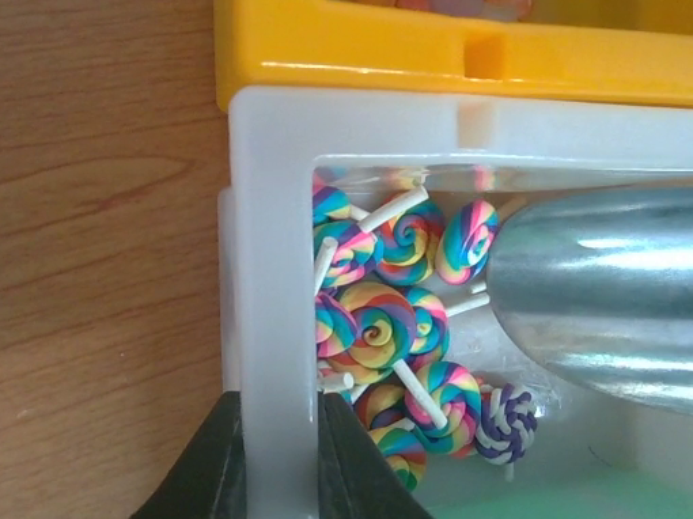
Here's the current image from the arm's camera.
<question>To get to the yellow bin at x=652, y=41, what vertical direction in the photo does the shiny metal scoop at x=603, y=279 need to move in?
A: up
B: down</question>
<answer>A</answer>
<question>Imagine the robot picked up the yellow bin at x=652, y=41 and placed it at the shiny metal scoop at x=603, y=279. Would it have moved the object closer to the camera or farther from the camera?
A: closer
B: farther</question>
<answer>B</answer>
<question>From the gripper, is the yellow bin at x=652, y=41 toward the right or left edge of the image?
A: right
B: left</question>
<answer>A</answer>
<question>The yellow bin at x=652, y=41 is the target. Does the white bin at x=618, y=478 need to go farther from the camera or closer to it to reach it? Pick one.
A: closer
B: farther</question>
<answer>A</answer>
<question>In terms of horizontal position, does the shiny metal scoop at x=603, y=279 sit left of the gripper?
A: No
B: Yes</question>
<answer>A</answer>
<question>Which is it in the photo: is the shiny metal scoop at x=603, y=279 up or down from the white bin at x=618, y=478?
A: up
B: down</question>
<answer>A</answer>
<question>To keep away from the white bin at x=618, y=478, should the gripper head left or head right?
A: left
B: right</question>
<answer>A</answer>
